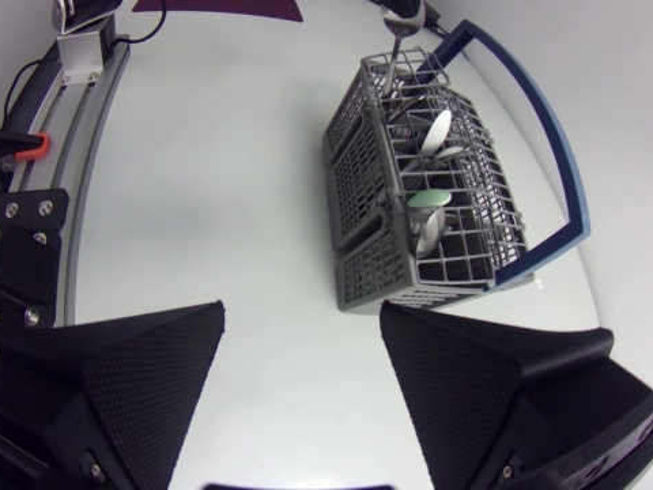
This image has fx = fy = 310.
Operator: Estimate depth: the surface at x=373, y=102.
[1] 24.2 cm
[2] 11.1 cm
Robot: 1
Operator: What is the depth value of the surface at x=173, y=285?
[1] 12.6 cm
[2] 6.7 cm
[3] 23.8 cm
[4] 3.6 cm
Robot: 3
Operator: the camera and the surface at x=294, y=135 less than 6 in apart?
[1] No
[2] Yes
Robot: 1
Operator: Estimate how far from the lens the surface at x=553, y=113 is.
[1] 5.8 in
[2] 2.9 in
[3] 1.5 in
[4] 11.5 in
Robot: 1
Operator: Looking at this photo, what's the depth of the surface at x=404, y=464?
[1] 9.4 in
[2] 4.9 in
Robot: 1
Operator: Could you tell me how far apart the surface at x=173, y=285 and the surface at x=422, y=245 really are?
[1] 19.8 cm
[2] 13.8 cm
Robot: 1
